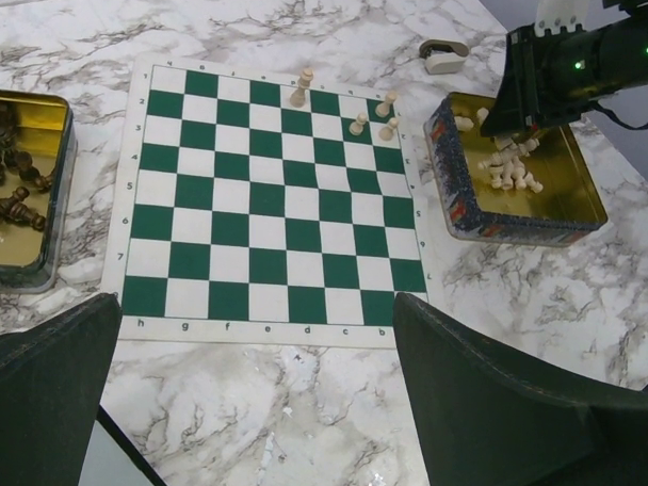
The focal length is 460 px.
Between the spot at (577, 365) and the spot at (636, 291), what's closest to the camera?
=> the spot at (577, 365)
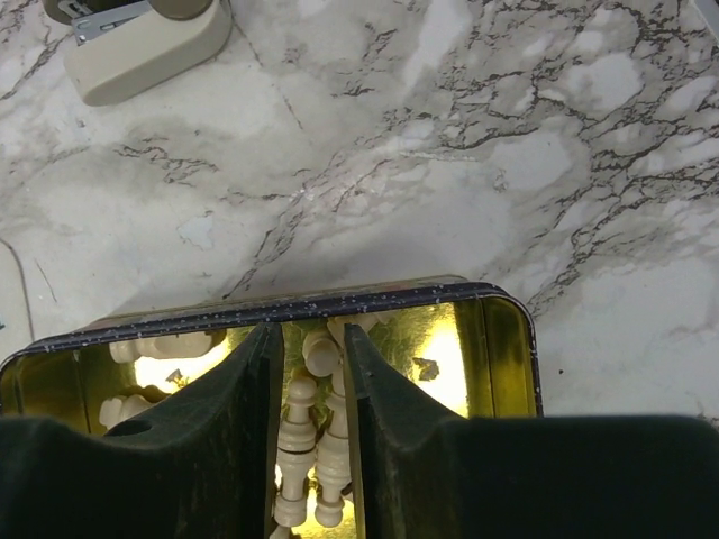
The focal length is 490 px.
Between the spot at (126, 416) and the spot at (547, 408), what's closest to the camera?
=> the spot at (126, 416)
